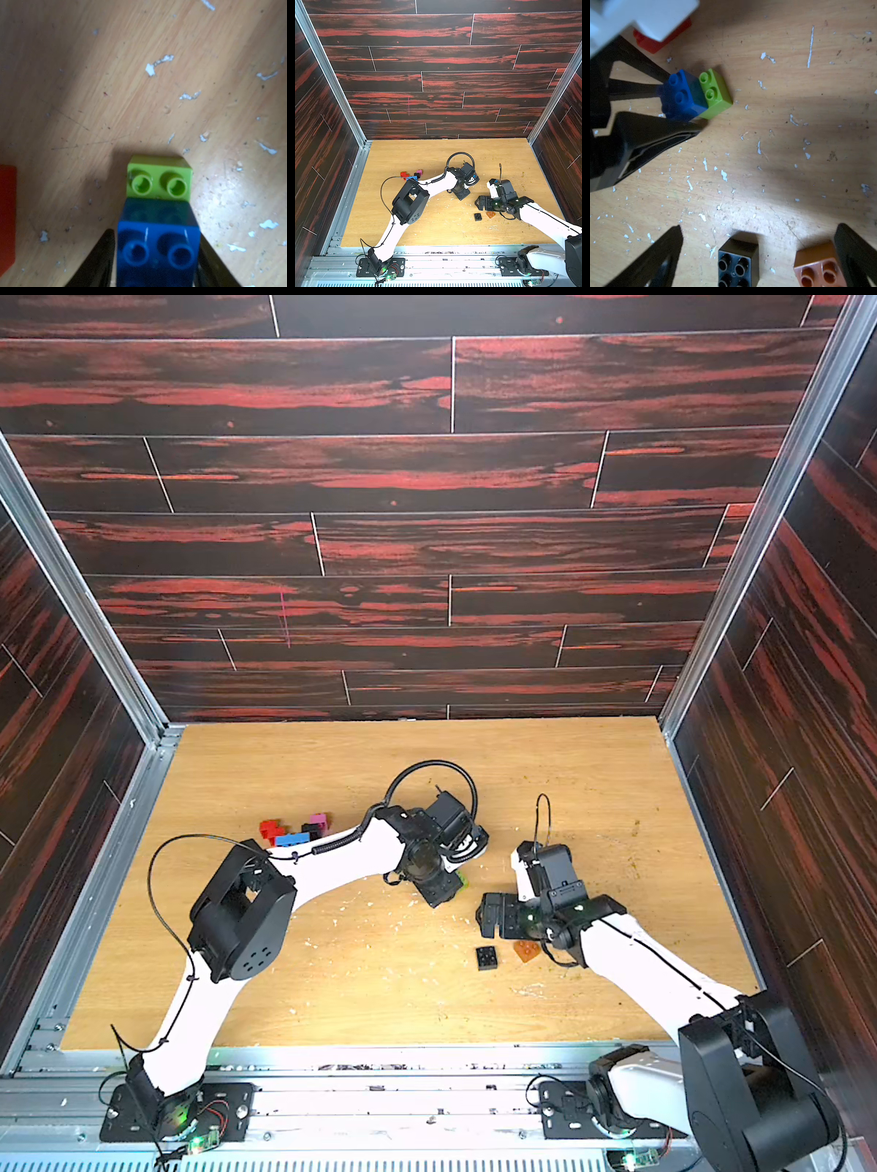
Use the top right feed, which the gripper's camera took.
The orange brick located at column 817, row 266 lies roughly fifty-seven millimetres from the fingertips.
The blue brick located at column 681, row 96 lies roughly one hundred fourteen millimetres from the fingertips.
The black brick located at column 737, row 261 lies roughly fifty-eight millimetres from the fingertips.
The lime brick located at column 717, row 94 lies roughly one hundred eight millimetres from the fingertips.
